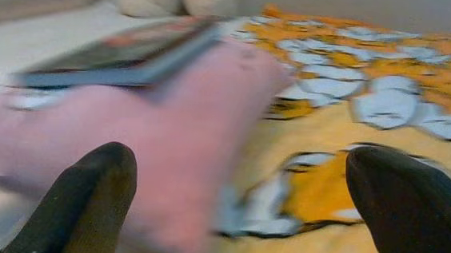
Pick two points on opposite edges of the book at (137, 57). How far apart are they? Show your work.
Actual size ≈ 21.4 cm
Opposite edges: (18, 86), (218, 38)
Apparent size = √((218 - 18)² + (86 - 38)²) = 206 px
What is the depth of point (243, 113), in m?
0.32
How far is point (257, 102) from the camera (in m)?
0.36
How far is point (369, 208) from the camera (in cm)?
9.2
